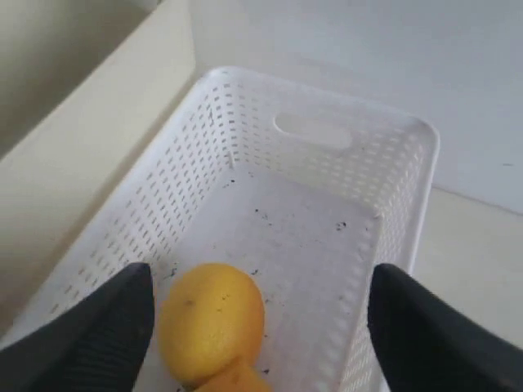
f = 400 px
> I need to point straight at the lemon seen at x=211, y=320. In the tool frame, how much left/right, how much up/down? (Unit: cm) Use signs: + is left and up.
(+2.5, -6.2)
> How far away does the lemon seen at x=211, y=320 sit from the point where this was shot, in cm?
20.1
